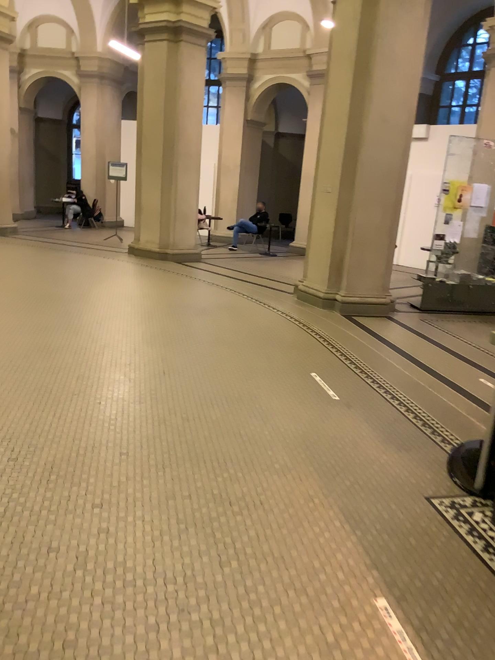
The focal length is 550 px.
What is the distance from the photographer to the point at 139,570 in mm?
2225

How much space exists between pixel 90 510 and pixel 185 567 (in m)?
0.59

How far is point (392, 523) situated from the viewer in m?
2.69

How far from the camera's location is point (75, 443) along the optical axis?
3.19 m

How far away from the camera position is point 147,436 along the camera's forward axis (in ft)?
11.0

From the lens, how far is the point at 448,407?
4262 millimetres

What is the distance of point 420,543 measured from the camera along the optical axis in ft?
8.36

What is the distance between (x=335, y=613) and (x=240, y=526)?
626mm

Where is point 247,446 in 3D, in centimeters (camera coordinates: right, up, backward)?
(1, -75, -335)

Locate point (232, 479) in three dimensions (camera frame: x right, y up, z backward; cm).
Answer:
(-8, -84, -296)

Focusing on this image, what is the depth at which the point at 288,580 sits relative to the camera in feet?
7.36

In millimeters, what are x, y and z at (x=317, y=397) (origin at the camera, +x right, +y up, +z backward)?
(544, -572, -4230)

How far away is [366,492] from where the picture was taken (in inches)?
116

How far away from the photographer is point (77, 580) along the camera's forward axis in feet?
7.02

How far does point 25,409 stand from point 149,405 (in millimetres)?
800

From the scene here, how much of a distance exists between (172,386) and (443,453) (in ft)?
6.46

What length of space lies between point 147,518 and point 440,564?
134 cm
